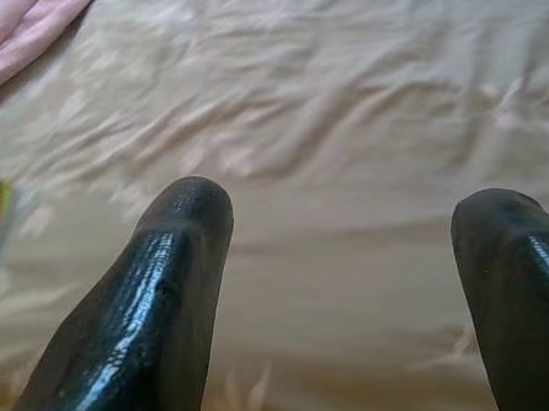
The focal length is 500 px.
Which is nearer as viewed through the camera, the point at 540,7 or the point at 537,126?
the point at 537,126

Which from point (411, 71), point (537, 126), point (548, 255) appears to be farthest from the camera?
point (411, 71)

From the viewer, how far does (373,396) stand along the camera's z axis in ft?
1.110

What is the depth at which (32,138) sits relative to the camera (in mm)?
492

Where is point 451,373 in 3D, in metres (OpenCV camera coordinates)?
(0.119, 0.114, 0.328)

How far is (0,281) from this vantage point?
0.412m

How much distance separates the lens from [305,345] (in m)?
0.352

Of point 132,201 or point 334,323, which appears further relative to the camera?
point 132,201

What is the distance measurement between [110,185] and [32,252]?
8.3cm

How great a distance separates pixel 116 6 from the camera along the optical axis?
23.38 inches

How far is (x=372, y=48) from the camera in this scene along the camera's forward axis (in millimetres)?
494

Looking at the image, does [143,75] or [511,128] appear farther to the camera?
[143,75]

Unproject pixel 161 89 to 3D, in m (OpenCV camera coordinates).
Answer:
(-0.114, -0.119, 0.505)

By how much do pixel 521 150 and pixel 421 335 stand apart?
184mm

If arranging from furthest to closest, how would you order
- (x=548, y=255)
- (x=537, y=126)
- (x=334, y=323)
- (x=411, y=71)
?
(x=411, y=71)
(x=537, y=126)
(x=334, y=323)
(x=548, y=255)

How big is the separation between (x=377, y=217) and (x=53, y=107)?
13.71 inches

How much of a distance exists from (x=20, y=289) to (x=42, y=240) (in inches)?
1.71

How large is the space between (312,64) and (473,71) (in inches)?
6.23

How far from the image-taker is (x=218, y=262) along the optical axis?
92 mm

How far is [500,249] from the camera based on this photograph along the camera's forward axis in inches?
3.02

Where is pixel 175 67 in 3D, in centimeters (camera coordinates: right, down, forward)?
(-10.4, -14.7, 52.1)

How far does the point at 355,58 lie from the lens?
0.490 meters
